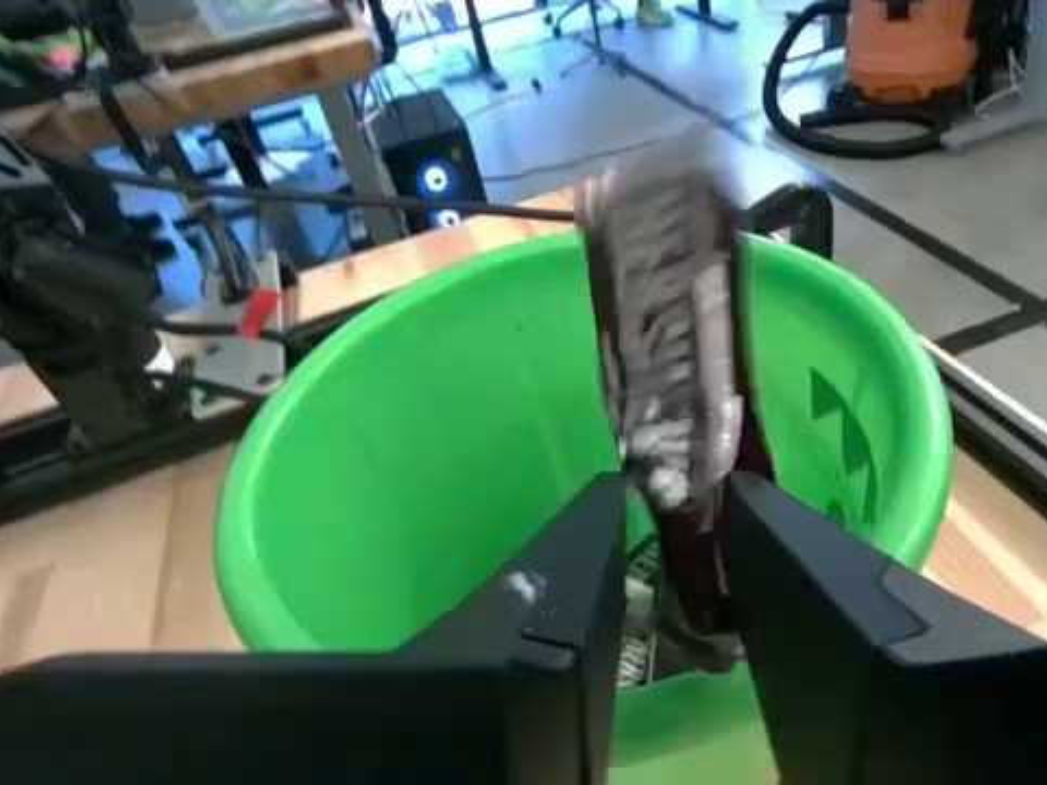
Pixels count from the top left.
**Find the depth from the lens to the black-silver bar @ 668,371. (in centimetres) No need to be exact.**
The depth is 10 centimetres.

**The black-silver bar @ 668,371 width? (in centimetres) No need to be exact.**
roughly 2 centimetres

